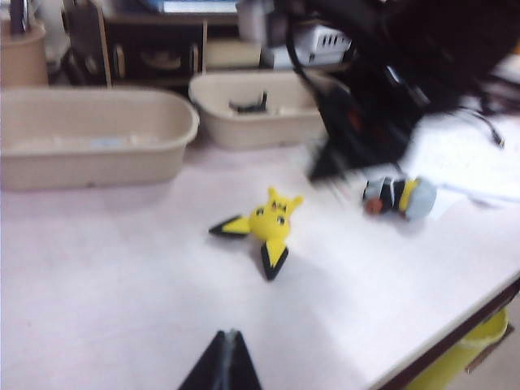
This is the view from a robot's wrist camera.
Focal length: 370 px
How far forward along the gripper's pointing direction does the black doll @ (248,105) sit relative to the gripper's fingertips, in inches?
16 inches.
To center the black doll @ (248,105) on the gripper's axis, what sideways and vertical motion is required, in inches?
Left: 1 inch / down: 2 inches.
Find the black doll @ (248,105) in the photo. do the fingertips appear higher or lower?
The fingertips are lower in the photo.
